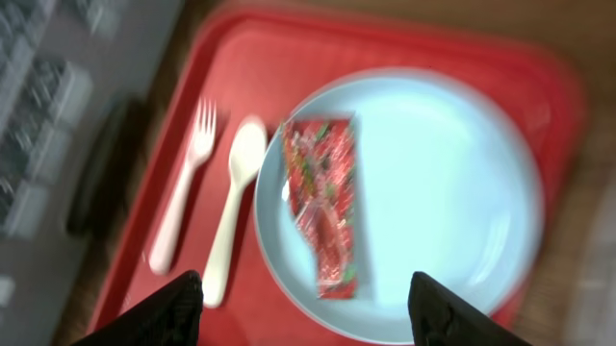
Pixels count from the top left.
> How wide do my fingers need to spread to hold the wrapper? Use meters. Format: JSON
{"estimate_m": 0.047}
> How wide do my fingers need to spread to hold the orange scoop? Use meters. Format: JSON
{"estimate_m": null}
